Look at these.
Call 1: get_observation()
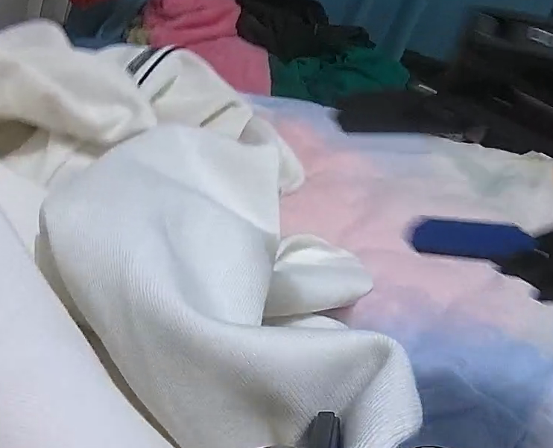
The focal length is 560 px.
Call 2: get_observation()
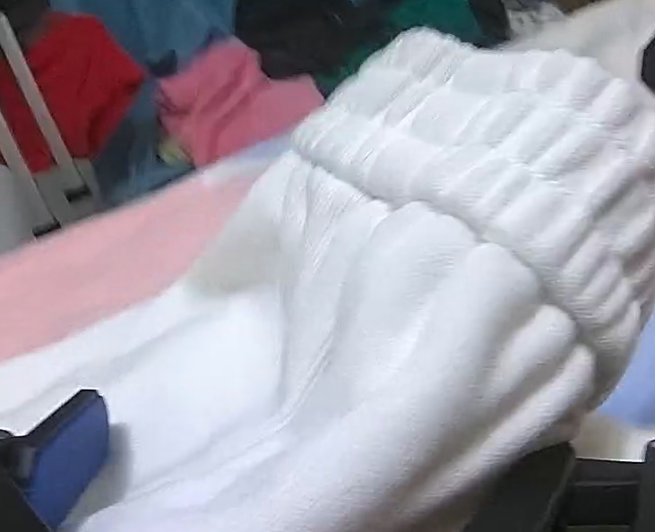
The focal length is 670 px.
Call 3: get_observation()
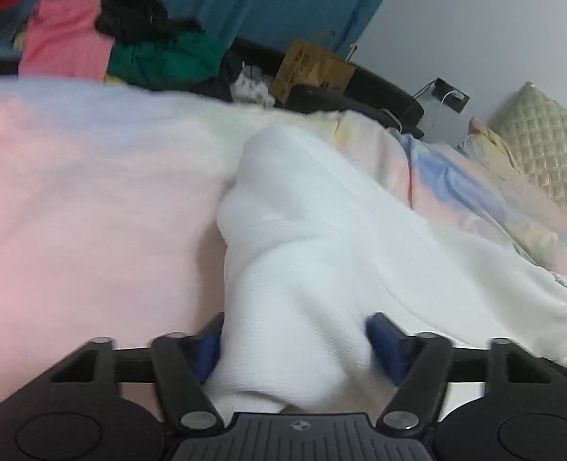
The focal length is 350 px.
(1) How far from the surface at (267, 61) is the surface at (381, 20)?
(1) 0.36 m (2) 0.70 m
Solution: (2) 0.70 m
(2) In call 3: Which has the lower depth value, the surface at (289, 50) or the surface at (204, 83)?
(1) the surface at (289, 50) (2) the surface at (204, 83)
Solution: (2) the surface at (204, 83)
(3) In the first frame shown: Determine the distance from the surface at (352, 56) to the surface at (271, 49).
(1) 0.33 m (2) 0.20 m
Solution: (2) 0.20 m
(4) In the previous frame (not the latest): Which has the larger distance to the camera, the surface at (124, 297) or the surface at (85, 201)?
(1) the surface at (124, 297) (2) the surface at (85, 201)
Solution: (2) the surface at (85, 201)
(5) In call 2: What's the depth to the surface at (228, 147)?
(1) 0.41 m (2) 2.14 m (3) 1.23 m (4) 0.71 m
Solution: (3) 1.23 m
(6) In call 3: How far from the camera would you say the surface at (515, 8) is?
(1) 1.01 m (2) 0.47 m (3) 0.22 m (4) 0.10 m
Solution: (1) 1.01 m
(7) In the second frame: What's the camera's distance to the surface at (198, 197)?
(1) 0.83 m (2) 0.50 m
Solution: (2) 0.50 m
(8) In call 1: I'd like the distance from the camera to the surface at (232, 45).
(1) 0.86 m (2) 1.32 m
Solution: (2) 1.32 m
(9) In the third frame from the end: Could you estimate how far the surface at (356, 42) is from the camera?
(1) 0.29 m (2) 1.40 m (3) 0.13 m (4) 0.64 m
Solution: (2) 1.40 m
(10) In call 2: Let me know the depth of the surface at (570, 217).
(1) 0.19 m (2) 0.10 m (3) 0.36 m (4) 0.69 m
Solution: (2) 0.10 m
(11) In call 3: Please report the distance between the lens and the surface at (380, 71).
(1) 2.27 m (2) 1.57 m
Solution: (2) 1.57 m
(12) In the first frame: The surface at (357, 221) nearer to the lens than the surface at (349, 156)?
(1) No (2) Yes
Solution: (2) Yes
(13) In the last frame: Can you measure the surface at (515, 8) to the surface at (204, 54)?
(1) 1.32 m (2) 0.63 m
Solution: (1) 1.32 m
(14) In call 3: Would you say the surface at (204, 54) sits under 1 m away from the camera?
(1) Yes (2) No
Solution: (1) Yes
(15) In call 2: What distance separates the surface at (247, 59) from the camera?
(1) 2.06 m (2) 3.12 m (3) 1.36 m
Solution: (3) 1.36 m
